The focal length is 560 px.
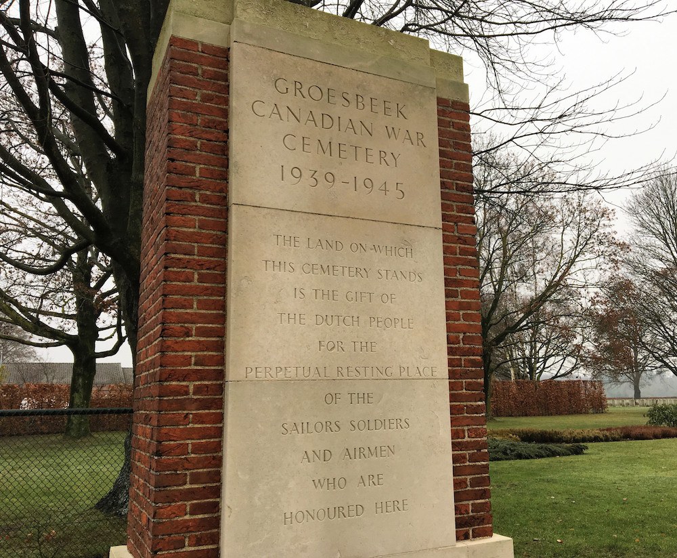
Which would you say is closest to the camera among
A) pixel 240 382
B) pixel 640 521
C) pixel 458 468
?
pixel 240 382

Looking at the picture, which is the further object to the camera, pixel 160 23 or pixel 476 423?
pixel 160 23

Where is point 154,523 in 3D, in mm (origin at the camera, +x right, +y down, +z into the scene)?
(-1095, 1453, 3330)

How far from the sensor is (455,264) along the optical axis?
4527mm

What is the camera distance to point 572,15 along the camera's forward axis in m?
8.01

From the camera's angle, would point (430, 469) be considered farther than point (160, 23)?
No

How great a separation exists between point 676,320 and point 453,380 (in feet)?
101

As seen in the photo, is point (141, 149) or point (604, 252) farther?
point (604, 252)

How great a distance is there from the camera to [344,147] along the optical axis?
4.20 metres

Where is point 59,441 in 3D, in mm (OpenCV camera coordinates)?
(-4210, 2461, 8477)

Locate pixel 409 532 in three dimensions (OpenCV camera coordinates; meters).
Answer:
(0.49, 1.75, 3.87)

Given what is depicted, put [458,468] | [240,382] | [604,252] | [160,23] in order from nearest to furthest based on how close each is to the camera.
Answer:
1. [240,382]
2. [458,468]
3. [160,23]
4. [604,252]

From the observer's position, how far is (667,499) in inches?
372

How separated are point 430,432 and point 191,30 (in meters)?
3.33

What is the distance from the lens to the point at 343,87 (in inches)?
169

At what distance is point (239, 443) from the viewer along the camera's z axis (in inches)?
137

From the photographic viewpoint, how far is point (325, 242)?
3971 millimetres

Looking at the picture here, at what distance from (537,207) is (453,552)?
19.6m

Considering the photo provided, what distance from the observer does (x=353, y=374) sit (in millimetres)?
3918

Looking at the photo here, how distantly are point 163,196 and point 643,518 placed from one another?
26.9ft

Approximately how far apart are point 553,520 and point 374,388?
5.82 m

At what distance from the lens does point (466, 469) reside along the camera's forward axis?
4262 millimetres

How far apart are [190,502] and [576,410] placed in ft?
124
